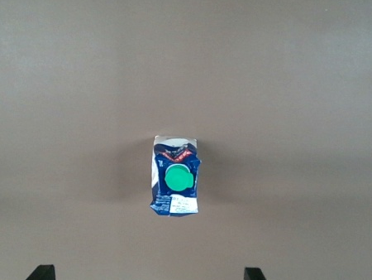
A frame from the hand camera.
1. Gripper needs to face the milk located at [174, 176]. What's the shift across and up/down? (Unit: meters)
Right by 0.013m, up by 0.011m
